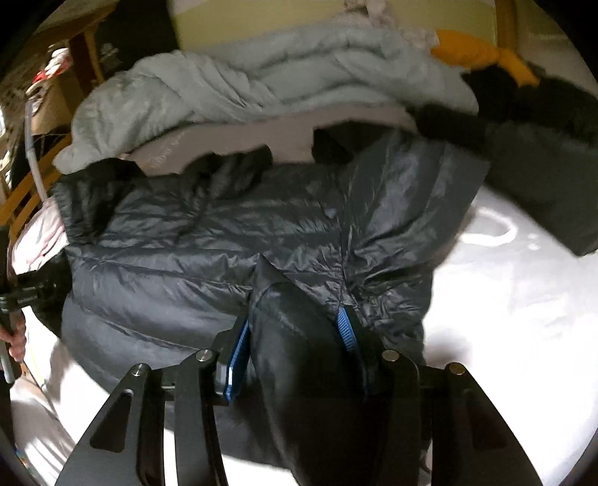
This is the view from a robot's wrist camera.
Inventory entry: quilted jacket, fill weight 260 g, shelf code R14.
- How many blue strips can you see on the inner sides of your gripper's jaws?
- I can see two blue strips.
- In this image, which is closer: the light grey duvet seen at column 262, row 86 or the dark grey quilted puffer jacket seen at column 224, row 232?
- The dark grey quilted puffer jacket is closer to the camera.
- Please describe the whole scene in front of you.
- A dark quilted jacket lies on a white, slightly shiny surface, and my black gripper is at the bottom of the view. Behind the jacket are a bunched grey duvet, something orange and some dark fabric. At the left edge, part of a hand is visible beside another black device.
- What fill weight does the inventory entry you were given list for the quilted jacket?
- The listed fill weight is 260 g.
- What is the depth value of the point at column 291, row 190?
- Somewhere near 28.7 cm.
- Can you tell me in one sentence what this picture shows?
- A dark puffer jacket is spread out on a white surface, with part of it bunched up between the jaws of my gripper.
